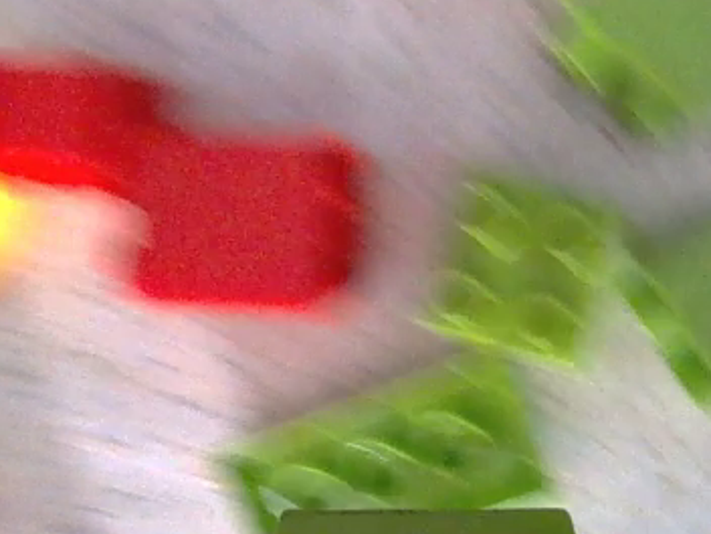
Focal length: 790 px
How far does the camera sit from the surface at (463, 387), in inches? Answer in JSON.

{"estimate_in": 6.2}

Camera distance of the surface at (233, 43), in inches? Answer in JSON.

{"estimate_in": 6.8}

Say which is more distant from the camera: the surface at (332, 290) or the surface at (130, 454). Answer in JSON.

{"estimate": "surface at (130, 454)"}

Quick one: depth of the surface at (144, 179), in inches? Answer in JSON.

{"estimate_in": 5.8}

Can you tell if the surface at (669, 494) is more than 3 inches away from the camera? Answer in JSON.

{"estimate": true}

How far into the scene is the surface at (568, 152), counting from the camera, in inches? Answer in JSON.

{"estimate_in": 6.3}

